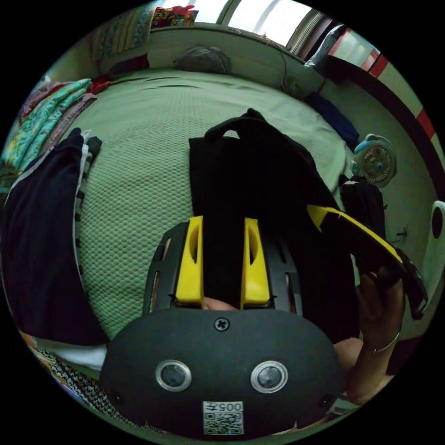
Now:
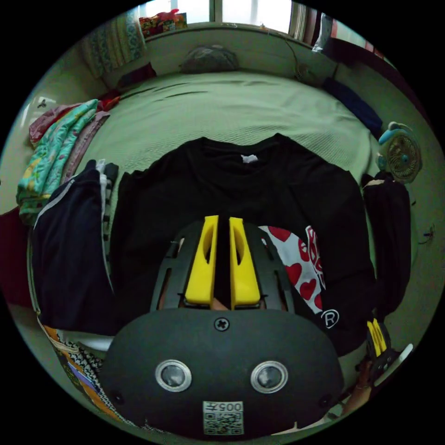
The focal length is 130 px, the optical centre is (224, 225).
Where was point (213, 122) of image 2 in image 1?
[206, 113]
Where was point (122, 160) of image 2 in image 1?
[106, 137]
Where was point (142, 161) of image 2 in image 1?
[129, 138]
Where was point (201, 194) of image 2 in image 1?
[195, 174]
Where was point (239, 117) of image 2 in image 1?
[231, 113]
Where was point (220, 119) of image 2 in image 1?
[213, 112]
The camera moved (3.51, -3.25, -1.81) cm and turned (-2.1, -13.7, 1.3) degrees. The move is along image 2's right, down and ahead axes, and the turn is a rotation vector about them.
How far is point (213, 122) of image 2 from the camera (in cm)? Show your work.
Same point in image 1: (206, 113)
Lens distortion: too large to triangulate
Estimated depth ≈ 26.2 cm
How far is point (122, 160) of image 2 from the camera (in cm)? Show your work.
Same point in image 1: (106, 137)
Lens distortion: too large to triangulate
Estimated depth ≈ 23.0 cm
